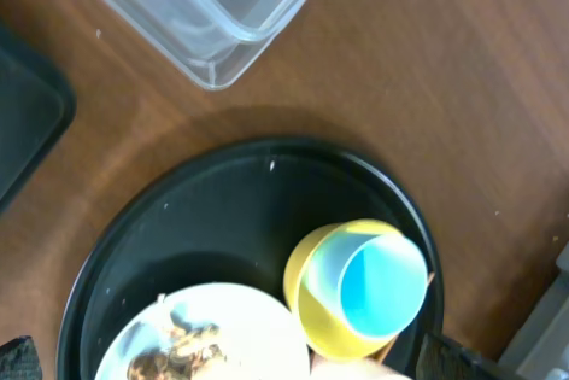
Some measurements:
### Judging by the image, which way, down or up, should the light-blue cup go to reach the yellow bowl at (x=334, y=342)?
down

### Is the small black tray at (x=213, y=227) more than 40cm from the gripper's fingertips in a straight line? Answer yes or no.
no

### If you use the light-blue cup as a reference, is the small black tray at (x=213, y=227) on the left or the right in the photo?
left

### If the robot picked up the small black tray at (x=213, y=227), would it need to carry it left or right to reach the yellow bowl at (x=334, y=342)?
right

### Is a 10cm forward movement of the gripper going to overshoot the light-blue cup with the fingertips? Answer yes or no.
no

